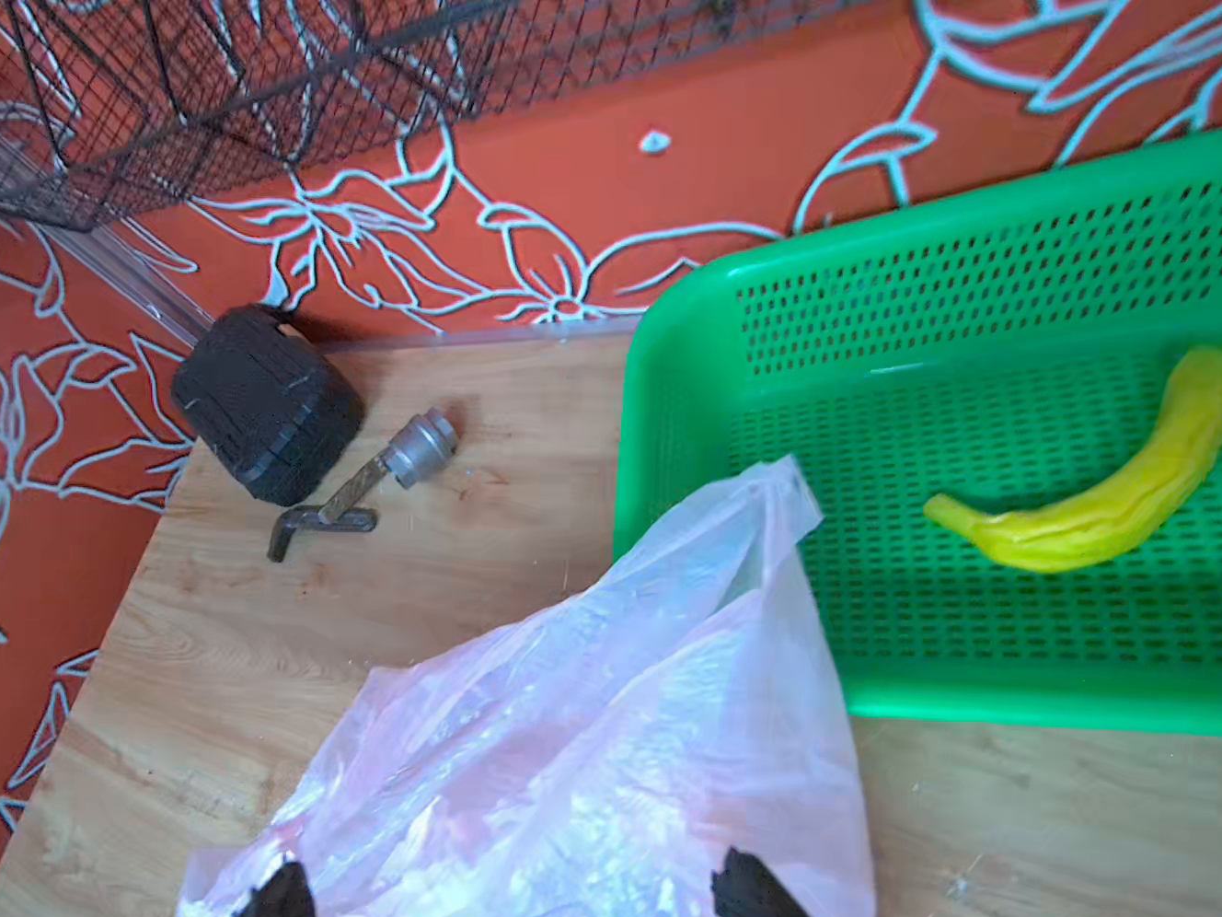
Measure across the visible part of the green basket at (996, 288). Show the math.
Physical size: about 26.3 cm
Opposite edges: (1018, 180), (1018, 724)
Apparent size = 724 - 180 = 544 px
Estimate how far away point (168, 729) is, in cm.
59.5
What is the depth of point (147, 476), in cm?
77.0
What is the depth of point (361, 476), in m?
0.588
